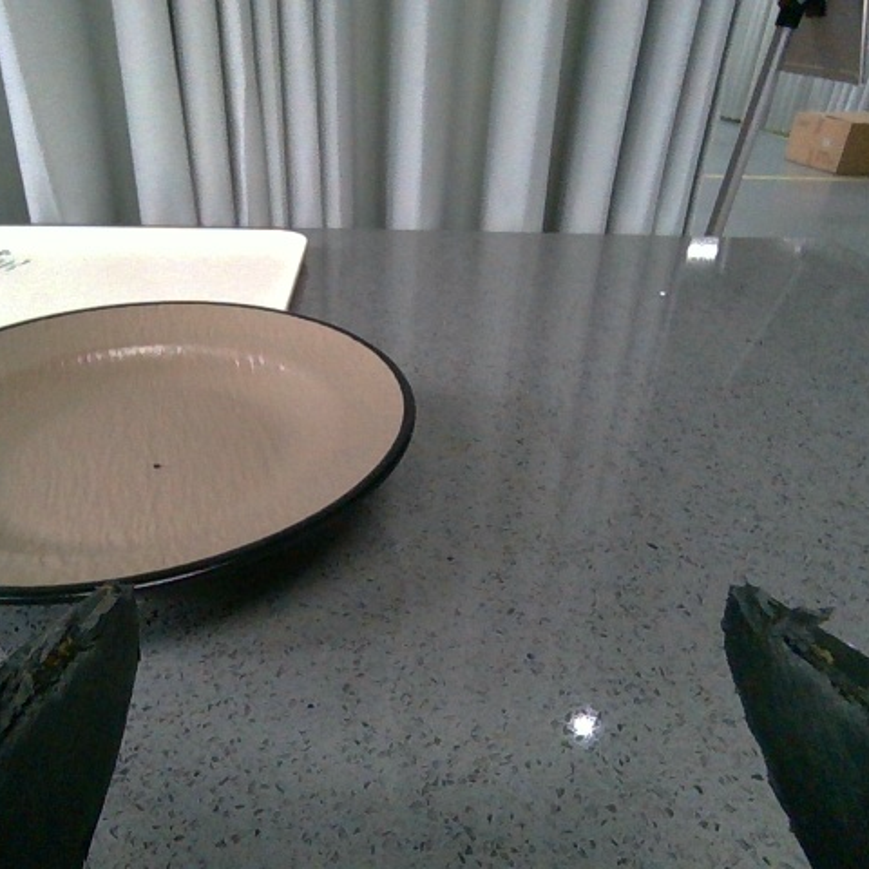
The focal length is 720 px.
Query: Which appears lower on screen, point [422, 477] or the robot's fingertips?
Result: the robot's fingertips
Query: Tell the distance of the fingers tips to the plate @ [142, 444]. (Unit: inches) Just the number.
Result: 9.1
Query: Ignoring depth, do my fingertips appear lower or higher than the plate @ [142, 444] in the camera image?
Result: lower
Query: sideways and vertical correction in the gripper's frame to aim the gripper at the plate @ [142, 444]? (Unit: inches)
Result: left: 4.0 / down: 3.4
